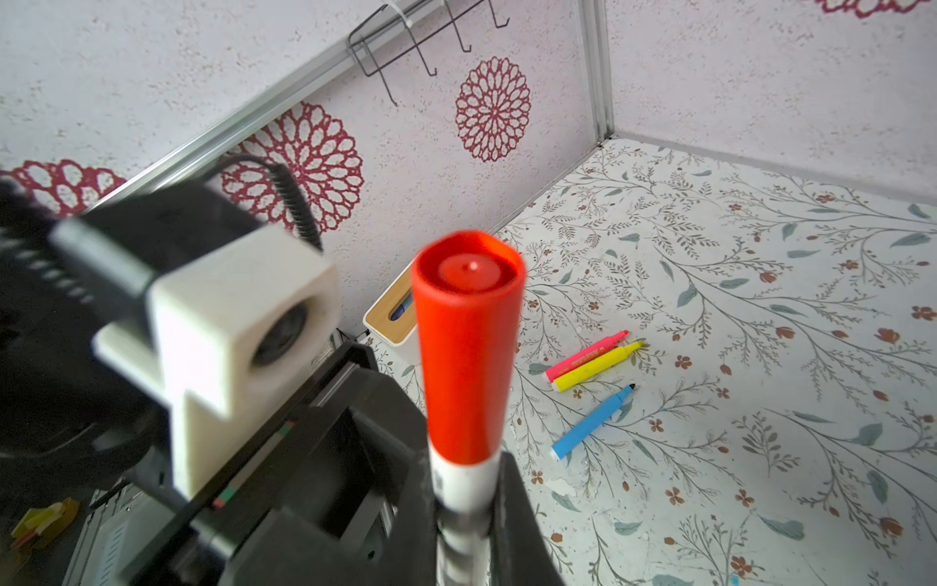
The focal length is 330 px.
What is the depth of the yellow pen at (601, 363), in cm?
40.2
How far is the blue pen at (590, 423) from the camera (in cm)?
37.1
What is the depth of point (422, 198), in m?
0.64
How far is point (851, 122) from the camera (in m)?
0.42
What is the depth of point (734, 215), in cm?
47.0
